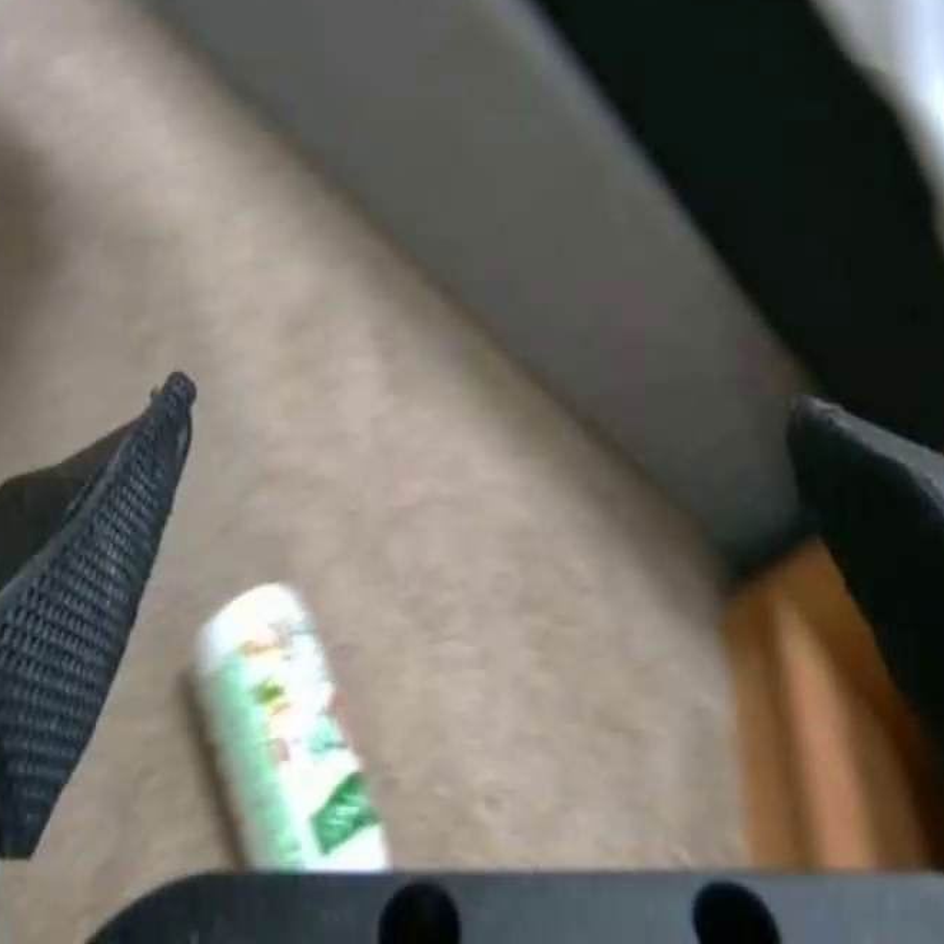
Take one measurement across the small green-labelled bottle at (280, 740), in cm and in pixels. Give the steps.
Physical size ≈ 5.4 cm
Opposite edges: (215, 763), (339, 721)
Size in the image = √((339 - 215)² + (763 - 721)²) = 131 px
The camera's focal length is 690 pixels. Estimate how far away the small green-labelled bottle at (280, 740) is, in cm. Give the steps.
Distance = focal length × physical size / size in the image = 690 × 5.4 / 131 = 28.4 cm
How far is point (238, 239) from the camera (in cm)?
46.5
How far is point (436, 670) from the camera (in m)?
0.417
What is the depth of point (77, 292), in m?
0.363
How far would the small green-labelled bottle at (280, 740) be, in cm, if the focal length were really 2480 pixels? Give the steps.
Distance = focal length × physical size / size in the image = 2480 × 5.4 / 131 = 102.2 cm
